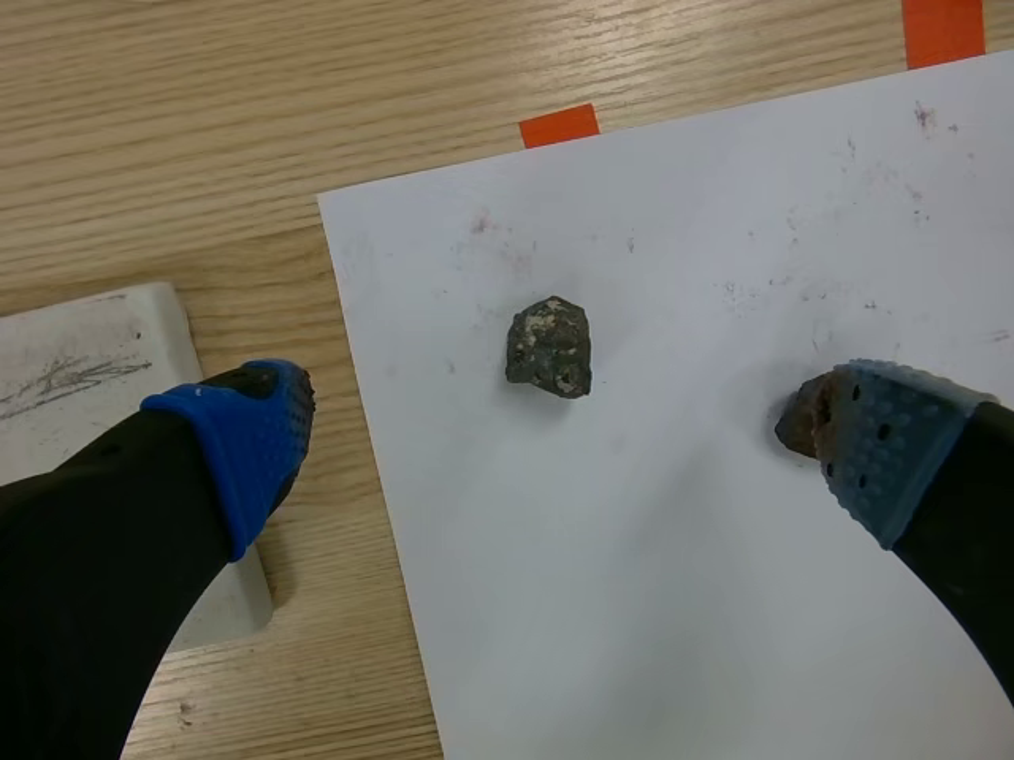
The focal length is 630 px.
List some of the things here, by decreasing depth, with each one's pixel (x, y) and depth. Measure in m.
1. white paper sheet: [636, 569]; 0.181 m
2. orange tape: [577, 122]; 0.164 m
3. dark grey rock: [548, 349]; 0.160 m

